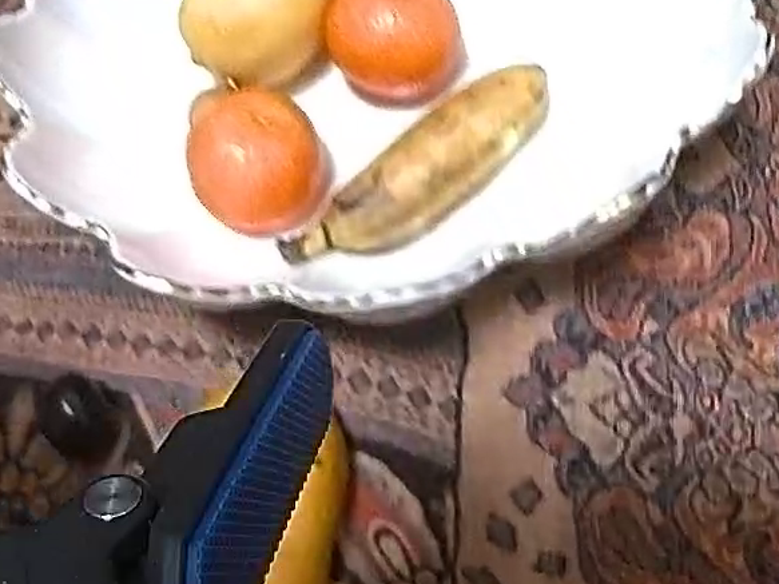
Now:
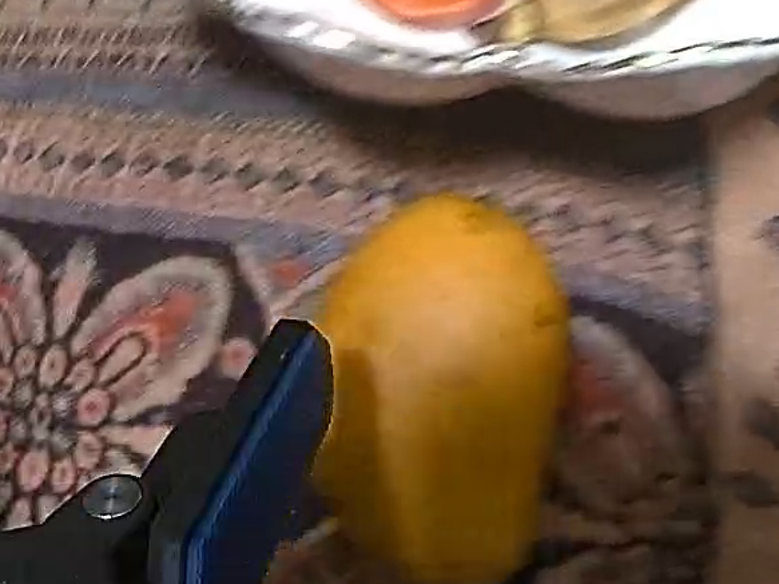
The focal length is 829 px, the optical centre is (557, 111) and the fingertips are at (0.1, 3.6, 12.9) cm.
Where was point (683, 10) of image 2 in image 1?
[447, 218]
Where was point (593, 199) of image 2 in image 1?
[378, 366]
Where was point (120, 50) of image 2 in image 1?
[48, 240]
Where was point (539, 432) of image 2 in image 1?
[329, 535]
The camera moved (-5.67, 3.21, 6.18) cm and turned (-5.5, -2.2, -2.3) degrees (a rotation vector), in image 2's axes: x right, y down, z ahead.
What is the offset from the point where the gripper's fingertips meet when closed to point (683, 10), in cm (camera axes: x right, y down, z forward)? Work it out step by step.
Same point in image 1: (447, 218)
Lens distortion: small
Without the rotation = (447, 218) rotated by (5.5, 2.2, 2.3) degrees = (477, 134)
Parallax in x = 477 - 683 = -206 px
Pixels from centre = 477 - 557 = -80 px
Depth = (focal length · move right - pixels from centre · move ahead) / parallax = (829 · (-5.67) - (-80) · 6.18) / (-206) = (-4700.43 - (-494.4)) / (-206) = -4206.03 / (-206) = 20.4 cm
Right of the camera = (x - centre x) · depth / focal length = (683 - 557) · 20.4 / 829 = 3.1 cm
Down from the camera = (y - centre y) · depth / focal length = (10 - 111) · 20.4 / 829 = -2.5 cm
Offset = (right, down, depth) - fingertips = (3.1, -2.5, 20.4) - (0.1, 3.6, 12.9) = (3.0, -6.1, 7.5) cm
Between the fingers? no
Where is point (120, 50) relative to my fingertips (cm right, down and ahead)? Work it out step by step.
Same point in image 1: (48, 240)
Lens distortion: too large to triangulate
Depth by eye ≈ 21.3 cm
Right of the camera ≈ -12.5 cm
Down from the camera ≈ -1.8 cm
Offset = (right, down, depth) - fingertips = (-12.5, -1.8, 21.3) - (0.1, 3.6, 12.9) = (-12.6, -5.4, 8.4) cm
Between the fingers? no
